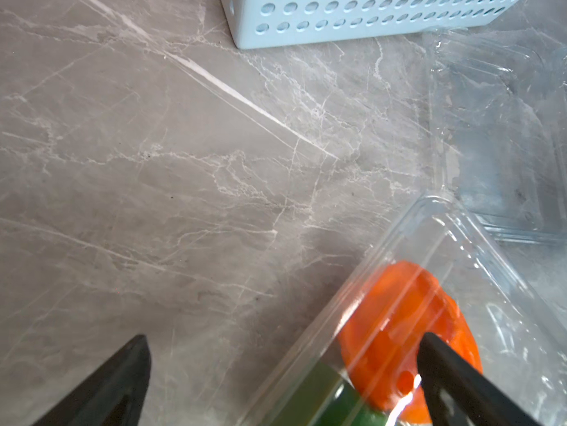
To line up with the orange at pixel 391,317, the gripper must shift right.
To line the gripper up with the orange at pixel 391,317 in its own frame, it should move 5.3 centimeters to the right and 2.8 centimeters down.
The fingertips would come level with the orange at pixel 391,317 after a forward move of 3.6 centimeters.
